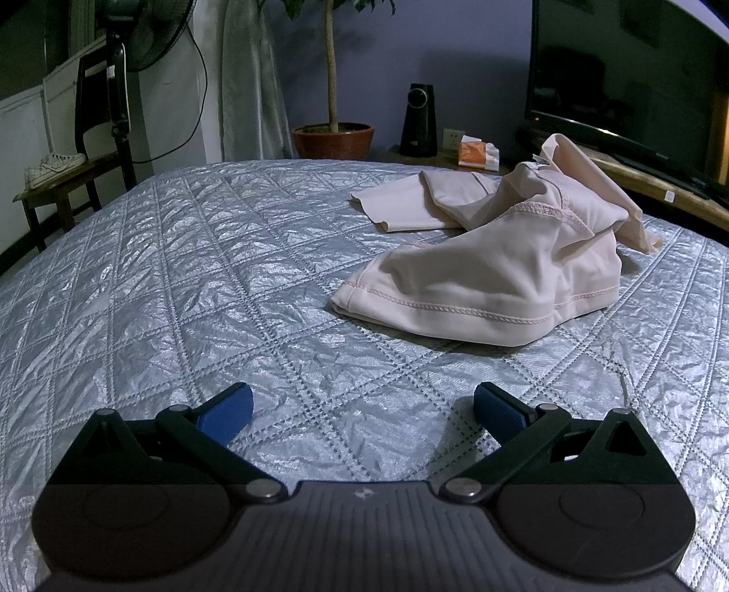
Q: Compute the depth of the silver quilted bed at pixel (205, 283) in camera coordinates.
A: 23.1 cm
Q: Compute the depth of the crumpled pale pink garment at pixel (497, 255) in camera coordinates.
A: 15.6 cm
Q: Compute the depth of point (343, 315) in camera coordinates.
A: 20.2 cm
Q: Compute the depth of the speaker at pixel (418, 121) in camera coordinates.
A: 95.1 cm
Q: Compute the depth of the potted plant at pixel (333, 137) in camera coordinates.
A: 83.9 cm
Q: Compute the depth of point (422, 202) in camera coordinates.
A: 32.6 cm
